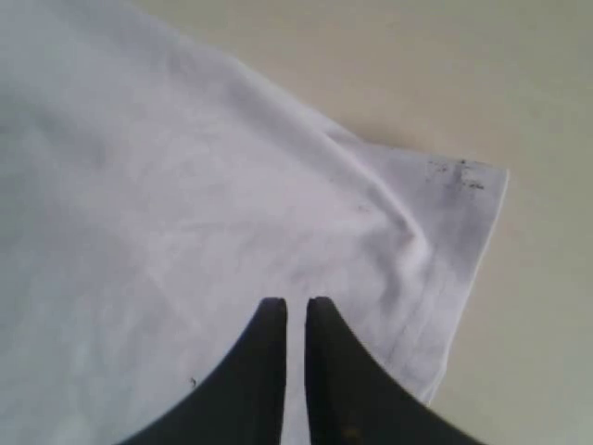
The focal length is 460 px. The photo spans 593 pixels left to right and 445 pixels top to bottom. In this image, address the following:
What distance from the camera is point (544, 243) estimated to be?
220 millimetres

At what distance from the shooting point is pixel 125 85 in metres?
0.213

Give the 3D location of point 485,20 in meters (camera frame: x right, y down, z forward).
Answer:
(0.100, -0.097, 0.242)

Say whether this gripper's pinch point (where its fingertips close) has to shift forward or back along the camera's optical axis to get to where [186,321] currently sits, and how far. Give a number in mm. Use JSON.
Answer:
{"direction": "forward", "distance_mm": 76}

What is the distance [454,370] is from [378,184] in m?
0.090

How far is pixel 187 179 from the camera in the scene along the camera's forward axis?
0.208 metres

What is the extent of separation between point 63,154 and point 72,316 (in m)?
0.071

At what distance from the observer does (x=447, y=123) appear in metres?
0.227

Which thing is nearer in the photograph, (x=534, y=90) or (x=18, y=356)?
(x=18, y=356)

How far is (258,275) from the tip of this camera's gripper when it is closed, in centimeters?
8.5

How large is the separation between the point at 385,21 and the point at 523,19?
0.075 m

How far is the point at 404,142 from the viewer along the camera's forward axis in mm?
223

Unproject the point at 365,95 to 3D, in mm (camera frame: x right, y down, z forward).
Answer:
(35, -55, 226)

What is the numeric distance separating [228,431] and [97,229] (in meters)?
0.158

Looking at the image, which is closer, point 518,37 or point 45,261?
point 45,261

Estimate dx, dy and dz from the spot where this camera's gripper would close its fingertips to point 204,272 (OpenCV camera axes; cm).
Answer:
(-3.9, -0.3, 8.1)

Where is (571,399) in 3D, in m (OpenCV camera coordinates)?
(0.124, 0.087, 0.206)

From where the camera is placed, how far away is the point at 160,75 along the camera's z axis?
216 mm

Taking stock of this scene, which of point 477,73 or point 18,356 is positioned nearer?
point 18,356

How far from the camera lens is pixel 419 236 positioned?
0.703 ft

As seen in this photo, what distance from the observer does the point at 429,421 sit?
0.067 metres

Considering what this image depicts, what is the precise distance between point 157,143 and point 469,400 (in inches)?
7.07

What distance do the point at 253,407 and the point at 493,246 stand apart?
0.178m

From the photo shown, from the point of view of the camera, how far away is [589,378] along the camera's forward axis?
0.209 m

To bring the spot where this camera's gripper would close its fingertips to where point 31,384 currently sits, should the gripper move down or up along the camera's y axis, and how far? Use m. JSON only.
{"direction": "down", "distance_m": 0.040}
